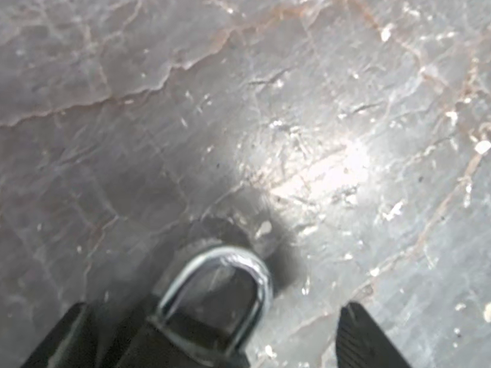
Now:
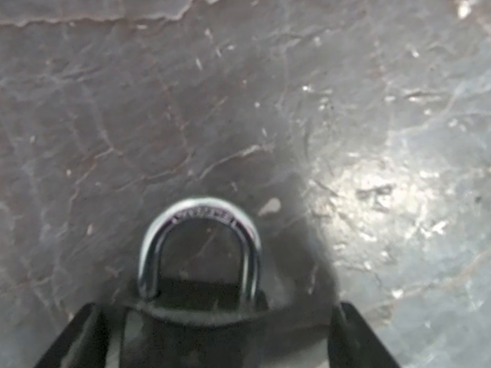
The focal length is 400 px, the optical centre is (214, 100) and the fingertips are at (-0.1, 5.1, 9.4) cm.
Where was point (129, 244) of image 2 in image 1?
[146, 298]
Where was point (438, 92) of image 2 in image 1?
[377, 102]
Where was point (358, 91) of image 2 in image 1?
[317, 115]
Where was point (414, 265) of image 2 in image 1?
[383, 245]
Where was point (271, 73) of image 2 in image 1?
[246, 116]
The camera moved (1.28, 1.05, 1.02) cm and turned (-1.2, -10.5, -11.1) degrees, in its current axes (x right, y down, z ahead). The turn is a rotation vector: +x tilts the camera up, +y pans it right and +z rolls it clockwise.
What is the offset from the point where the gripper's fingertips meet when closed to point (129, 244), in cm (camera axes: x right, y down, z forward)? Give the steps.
In image 1: (146, 298)
Lens distortion: small
With the camera's turn undone = (146, 298) rotated by (1.2, 10.5, 11.1) degrees = (185, 274)
Disparity in x = 185 - 129 = 56 px
Pixels from centre = 185 - 214 = -29 px
Depth = (focal length × move right - pixels from centre × move ahead) / disparity = (400 × 1.28 - (-29) × 1.02) / 56 = (512 - (-29.58)) / 56 = 541.58 / 56 = 9.7 cm
Right of the camera ≈ -2.1 cm
Down from the camera ≈ 3.3 cm
From the fingertips = (right, down, depth) - fingertips = (-2.1, 3.3, 9.7) - (-0.1, 5.1, 9.4) = (-2.0, -1.8, 0.3) cm
Between the fingers? maybe
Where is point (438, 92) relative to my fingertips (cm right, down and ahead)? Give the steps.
In image 1: (377, 102)
Lens distortion: small
With the camera's turn undone = (377, 102) rotated by (1.2, 10.5, 11.1) degrees = (467, 135)
Disparity in y = 135 - 92 = 43 px
Pixels from centre = 135 - 100 = 35 px
Depth = (focal length × move down - pixels from centre × move ahead) / disparity = (400 × 1.05 - 35 × 1.02) / 43 = (420 - 35.7) / 43 = 384.3 / 43 = 8.9 cm
Right of the camera = (x - centre x) × depth / focal length = (438 - 214) × 8.9 / 400 = 5.0 cm
Down from the camera = (y - centre y) × depth / focal length = (92 - 100) × 8.9 / 400 = -0.2 cm
From the fingertips = (right, down, depth) - fingertips = (5.0, -0.2, 8.9) - (-0.1, 5.1, 9.4) = (5.1, -5.3, -0.5) cm
Between the fingers? no
